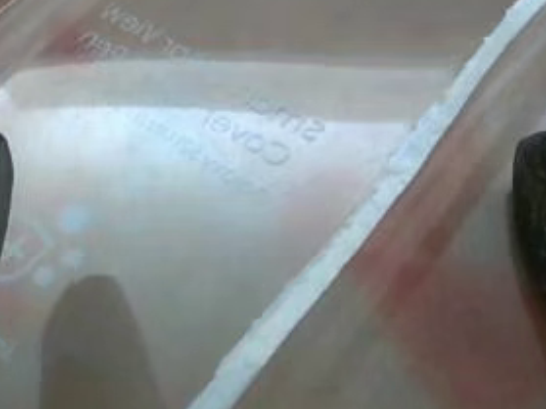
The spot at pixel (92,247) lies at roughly 125 millimeters from the camera.
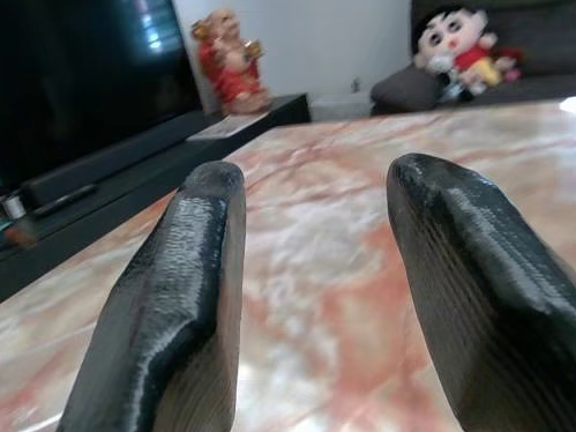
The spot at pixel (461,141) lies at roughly 594 millimeters from the camera.
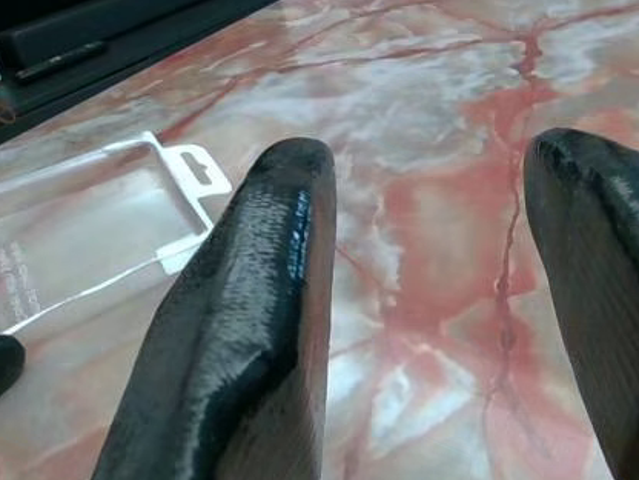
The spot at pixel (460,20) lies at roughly 506 millimeters from the camera.
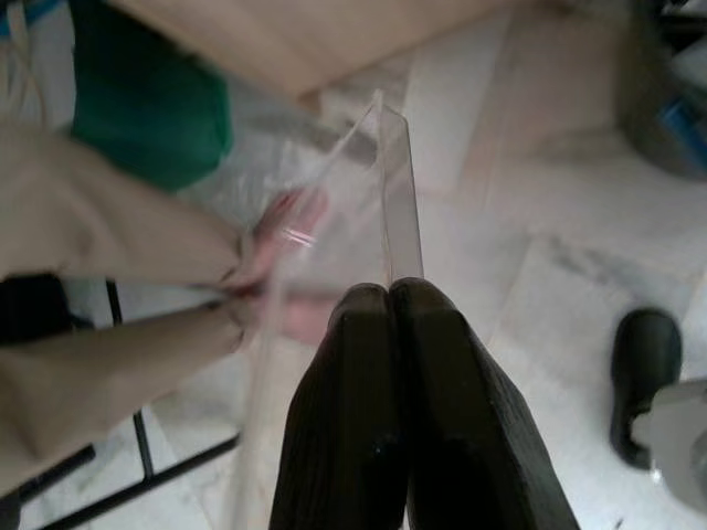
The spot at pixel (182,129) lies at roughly 776 millimeters from the camera.
